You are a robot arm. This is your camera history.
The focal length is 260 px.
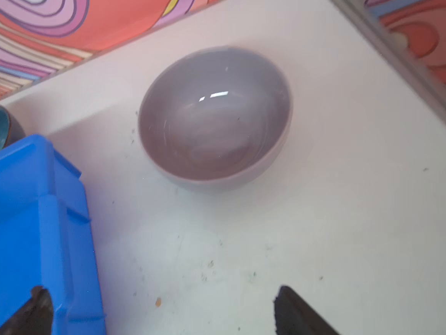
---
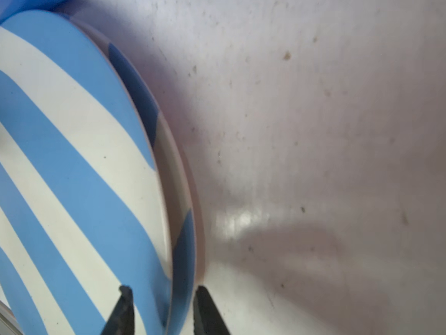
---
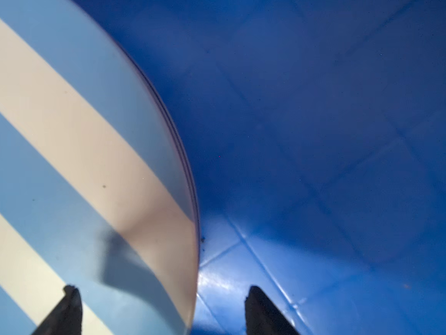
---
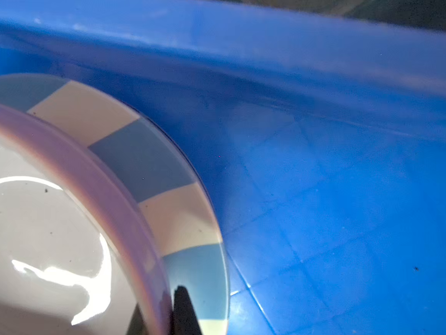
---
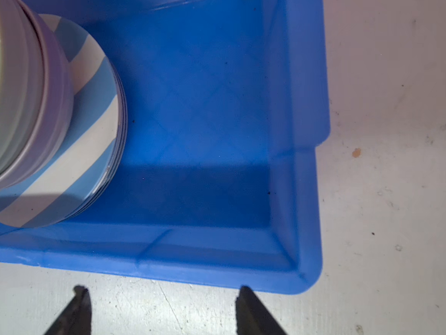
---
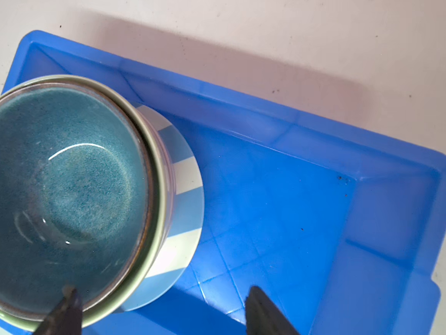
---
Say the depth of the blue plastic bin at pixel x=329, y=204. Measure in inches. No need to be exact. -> approx. 12 inches
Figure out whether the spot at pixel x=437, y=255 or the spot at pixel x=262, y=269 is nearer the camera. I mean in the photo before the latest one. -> the spot at pixel x=262, y=269
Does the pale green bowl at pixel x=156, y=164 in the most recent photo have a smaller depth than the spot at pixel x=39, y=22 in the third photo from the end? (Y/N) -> N
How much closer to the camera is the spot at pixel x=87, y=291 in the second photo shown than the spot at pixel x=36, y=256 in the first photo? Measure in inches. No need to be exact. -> 6 inches
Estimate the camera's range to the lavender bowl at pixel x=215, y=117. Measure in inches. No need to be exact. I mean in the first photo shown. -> approx. 13 inches
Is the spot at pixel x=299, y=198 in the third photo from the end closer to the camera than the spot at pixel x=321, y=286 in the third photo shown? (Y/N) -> N
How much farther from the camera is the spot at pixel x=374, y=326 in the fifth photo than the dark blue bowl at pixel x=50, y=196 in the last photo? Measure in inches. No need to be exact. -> 2 inches
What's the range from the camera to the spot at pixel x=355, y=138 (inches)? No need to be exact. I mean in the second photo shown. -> approx. 3 inches
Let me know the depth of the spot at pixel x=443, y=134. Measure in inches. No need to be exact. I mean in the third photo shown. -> approx. 4 inches
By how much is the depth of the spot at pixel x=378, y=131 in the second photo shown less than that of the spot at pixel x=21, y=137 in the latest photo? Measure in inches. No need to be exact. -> 3 inches
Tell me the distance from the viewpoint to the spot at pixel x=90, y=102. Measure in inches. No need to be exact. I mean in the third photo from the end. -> approx. 4 inches
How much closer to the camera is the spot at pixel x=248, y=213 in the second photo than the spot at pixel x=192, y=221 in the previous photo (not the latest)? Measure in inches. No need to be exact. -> 6 inches
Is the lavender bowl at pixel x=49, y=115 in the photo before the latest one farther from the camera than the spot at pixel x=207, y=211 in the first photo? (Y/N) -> N
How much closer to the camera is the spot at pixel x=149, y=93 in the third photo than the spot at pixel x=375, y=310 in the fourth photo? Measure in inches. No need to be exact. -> 4 inches
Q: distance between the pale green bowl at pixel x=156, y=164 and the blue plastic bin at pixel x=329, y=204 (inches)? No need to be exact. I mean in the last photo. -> approx. 8 inches
